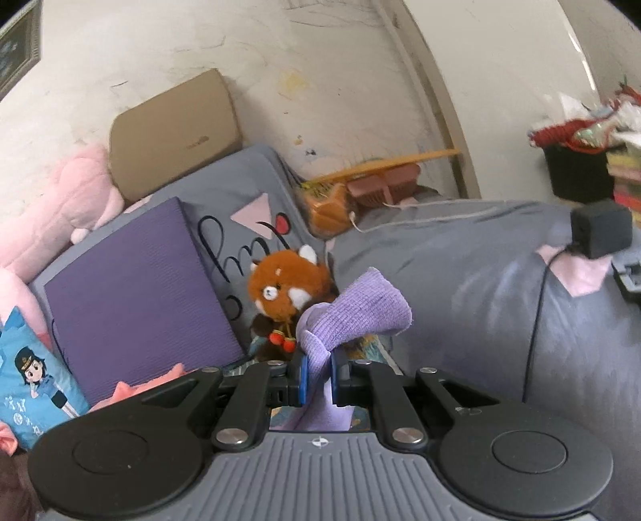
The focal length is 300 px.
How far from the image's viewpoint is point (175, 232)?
57.5 cm

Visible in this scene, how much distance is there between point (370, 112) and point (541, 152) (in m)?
0.52

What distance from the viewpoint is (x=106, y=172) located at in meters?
0.58

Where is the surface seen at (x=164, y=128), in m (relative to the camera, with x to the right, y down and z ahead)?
(-0.404, -0.382, 0.607)

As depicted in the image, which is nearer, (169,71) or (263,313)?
(263,313)

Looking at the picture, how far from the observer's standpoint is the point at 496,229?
0.30m

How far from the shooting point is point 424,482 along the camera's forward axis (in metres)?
0.04

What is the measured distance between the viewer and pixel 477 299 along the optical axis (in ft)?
0.75

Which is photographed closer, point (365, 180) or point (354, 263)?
point (354, 263)

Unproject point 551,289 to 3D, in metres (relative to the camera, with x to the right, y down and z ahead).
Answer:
(0.178, 0.009, 0.180)

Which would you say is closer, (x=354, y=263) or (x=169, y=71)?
(x=354, y=263)

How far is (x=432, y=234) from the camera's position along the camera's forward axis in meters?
0.37

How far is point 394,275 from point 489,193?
394mm

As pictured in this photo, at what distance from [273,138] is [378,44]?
1.629 feet

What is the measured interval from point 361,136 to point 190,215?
1.796 feet

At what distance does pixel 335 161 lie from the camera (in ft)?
2.71

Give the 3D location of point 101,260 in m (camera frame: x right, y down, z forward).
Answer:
(-0.519, -0.043, 0.554)

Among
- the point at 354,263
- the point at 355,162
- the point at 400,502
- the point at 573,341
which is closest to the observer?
the point at 400,502

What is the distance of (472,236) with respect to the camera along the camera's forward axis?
314mm

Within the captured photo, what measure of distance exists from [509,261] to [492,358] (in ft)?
0.32

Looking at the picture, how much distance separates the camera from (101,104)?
611 mm

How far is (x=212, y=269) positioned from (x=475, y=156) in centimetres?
64.0

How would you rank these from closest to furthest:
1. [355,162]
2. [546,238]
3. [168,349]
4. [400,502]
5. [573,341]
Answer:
[400,502]
[573,341]
[546,238]
[168,349]
[355,162]
